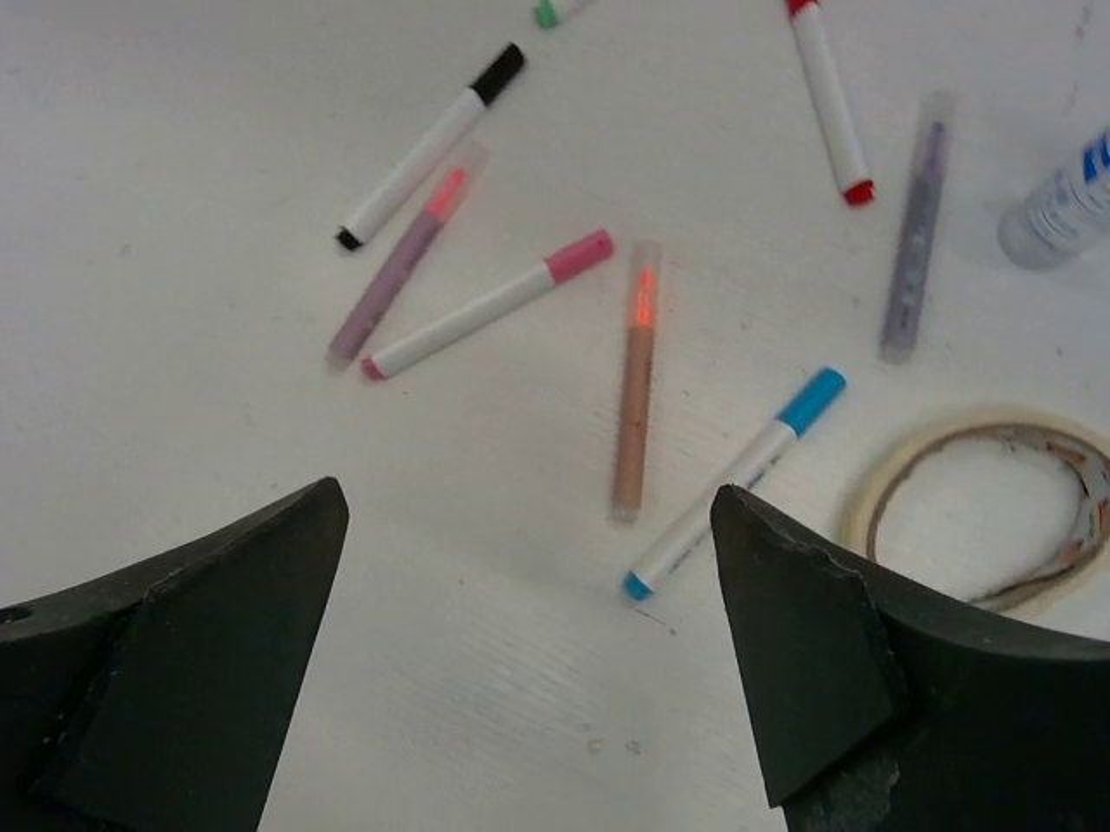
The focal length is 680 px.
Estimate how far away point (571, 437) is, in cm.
29.1
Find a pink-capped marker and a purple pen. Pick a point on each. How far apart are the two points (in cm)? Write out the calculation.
Pink-capped marker: at (592, 250), depth ≈ 29.5 cm
Purple pen: at (453, 189), depth ≈ 30.8 cm
Offset across the image ≈ 7.0 cm
Depth offset = 30.8 - 29.5 = 1.3 cm
Total distance = √(offset across the image² + depth offset²) = √(7.0² + 1.3²) = 7.1 cm
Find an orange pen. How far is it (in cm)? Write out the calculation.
Pixel: (646, 255)
Opposite edges: (625, 520), (648, 242)
Apparent size = √((648 - 625)² + (520 - 242)²) = 279 px
Real size ≈ 11.9 cm
Distance from the camera = focal length × real size / apparent size = 680 × 11.9 / 279 = 29.0 cm
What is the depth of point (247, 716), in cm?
10.6
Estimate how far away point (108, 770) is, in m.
0.073
